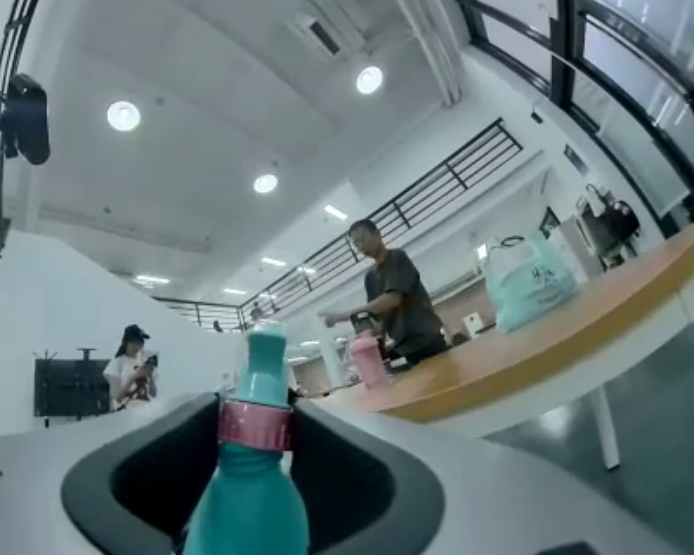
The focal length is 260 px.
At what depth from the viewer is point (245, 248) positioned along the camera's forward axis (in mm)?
5937

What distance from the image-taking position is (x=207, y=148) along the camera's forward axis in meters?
3.767

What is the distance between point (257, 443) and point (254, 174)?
211.40 inches

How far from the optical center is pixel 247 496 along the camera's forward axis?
79mm

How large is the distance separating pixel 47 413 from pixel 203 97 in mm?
4720

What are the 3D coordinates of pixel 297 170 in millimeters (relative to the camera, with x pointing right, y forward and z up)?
(-953, 5224, 2254)

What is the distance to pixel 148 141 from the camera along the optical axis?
3096 millimetres

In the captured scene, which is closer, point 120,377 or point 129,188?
point 120,377

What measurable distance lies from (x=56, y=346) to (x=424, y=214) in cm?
577.1

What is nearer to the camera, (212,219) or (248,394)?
(248,394)

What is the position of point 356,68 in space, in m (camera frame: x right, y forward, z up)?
(0.377, 3.768, 3.426)

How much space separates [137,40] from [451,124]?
517.3 cm

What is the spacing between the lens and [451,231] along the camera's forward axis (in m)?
4.455

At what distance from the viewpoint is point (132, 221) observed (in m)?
4.114

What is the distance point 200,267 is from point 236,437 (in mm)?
7107

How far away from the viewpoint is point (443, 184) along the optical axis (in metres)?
4.519

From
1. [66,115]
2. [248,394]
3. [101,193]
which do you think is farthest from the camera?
[101,193]

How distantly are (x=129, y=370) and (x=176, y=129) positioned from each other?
3.761m

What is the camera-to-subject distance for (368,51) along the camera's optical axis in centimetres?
356.5

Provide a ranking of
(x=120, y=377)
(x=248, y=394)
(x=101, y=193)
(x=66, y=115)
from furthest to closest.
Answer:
(x=101, y=193), (x=66, y=115), (x=120, y=377), (x=248, y=394)

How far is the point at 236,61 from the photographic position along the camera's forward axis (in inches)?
112.39

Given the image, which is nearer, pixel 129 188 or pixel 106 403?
pixel 106 403

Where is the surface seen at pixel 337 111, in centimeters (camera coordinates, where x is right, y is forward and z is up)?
(-2.1, 435.4, 298.4)
